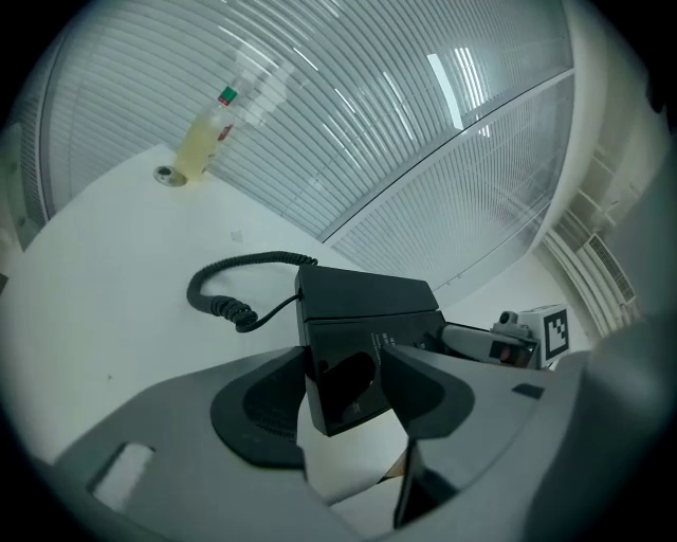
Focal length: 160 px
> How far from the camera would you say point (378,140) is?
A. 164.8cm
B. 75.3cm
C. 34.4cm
C
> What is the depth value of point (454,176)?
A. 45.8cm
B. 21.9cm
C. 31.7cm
A
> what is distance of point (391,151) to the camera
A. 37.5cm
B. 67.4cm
A
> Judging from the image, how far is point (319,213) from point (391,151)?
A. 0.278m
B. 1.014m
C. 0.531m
A
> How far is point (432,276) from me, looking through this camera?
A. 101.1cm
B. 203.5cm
A
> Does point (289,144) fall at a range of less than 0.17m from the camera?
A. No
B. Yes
A
